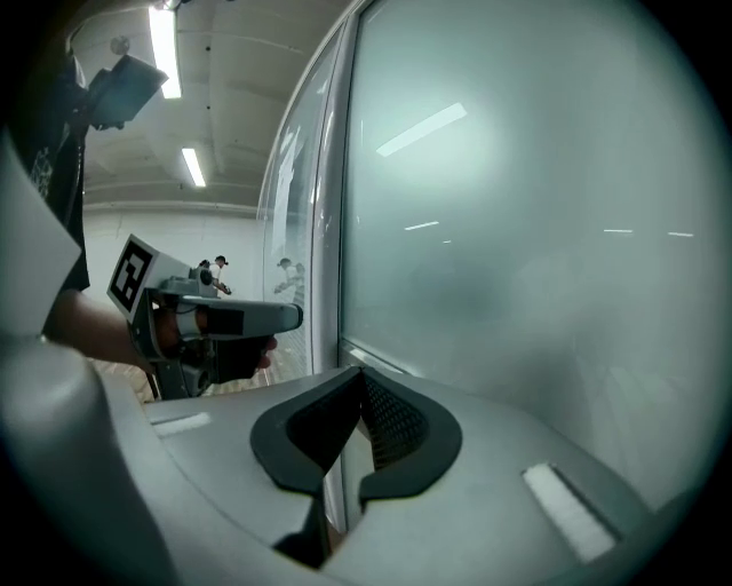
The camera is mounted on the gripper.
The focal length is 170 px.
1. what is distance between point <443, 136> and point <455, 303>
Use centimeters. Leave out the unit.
17.1
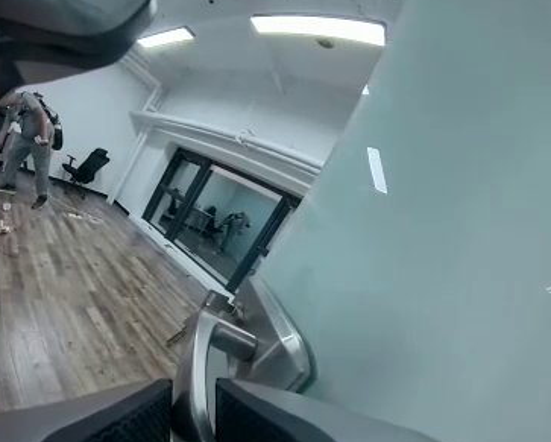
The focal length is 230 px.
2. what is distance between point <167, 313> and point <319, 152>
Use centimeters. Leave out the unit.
248.0
